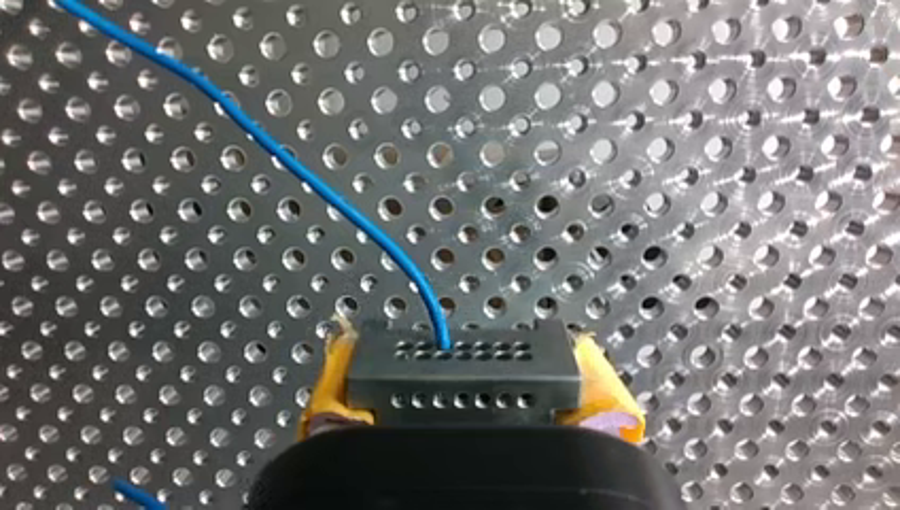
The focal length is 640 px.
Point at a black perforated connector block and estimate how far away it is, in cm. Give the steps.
Position in the image: (504, 379)
Endpoints: (349, 372), (578, 372)
Apparent size = 578 - 349 = 229 px
Real size ≈ 4.0 cm
Distance = focal length · real size / apparent size = 640 · 4.0 / 229 = 11.2 cm
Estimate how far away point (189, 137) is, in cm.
24.6
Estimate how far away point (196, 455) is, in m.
0.29
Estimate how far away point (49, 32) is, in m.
0.24
